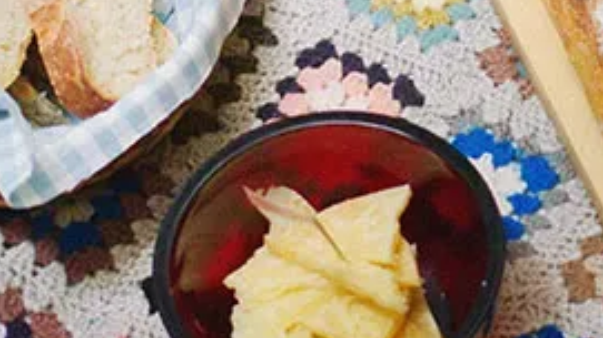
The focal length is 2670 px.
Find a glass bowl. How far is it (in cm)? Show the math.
Pixel: (330, 179)
Endpoints: (161, 232), (495, 210)
Size in the image = √((495 − 161)² + (232 − 210)²) = 335 px
Physical size ≈ 15.6 cm
Depth = focal length × physical size ÷ size in the image = 2670 × 15.6 ÷ 335 = 124.3 cm
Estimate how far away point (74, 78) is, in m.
1.29
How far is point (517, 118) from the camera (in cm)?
135.0
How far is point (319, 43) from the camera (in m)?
1.38
